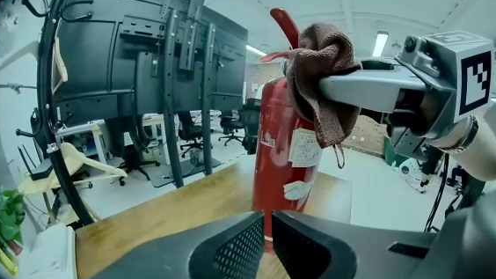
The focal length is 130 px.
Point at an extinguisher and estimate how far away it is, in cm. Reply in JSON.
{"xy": [288, 153], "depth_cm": 19.5}
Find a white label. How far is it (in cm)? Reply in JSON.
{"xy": [305, 152], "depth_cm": 19.3}
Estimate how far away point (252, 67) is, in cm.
476.8
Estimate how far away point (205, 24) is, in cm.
55.1
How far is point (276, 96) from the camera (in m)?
0.183
